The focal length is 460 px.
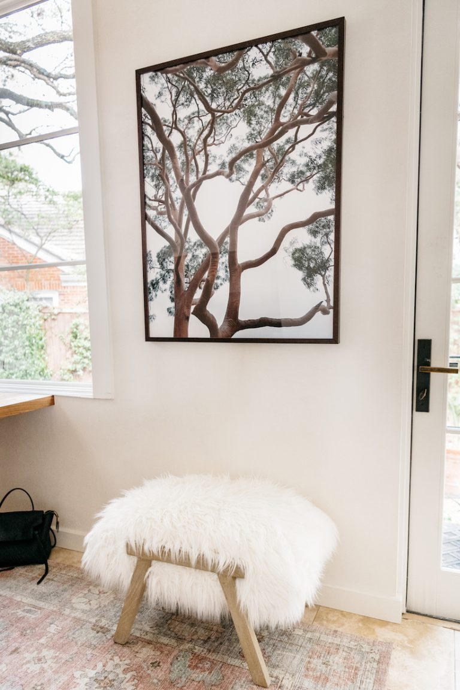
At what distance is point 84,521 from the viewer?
2174 mm

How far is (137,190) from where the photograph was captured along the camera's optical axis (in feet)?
6.25

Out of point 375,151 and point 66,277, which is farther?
point 66,277

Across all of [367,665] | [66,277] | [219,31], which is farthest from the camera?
[66,277]

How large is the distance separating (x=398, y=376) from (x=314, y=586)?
723 mm

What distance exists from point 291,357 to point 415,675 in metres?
1.05

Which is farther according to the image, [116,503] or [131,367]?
[131,367]

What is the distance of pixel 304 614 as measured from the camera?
1.67 metres

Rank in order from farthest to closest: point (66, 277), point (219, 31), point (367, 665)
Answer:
point (66, 277), point (219, 31), point (367, 665)

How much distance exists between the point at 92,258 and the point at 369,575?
66.5 inches

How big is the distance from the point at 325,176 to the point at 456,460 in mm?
1078

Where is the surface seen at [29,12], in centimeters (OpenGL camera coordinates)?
(-94, 156, -215)

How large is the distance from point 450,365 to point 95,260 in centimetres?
148

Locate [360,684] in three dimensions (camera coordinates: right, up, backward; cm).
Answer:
(38, -99, -133)

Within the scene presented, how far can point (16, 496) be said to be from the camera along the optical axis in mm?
2357

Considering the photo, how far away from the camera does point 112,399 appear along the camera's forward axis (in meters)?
2.05

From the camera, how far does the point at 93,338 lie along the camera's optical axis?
2.05 m

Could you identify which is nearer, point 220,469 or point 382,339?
point 382,339

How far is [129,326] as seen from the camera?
6.51 ft

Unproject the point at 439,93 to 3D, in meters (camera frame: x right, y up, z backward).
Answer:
(0.68, 0.81, -1.48)

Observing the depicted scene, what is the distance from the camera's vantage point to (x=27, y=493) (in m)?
2.22

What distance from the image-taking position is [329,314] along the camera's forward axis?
63.5 inches

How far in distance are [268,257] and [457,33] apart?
90cm
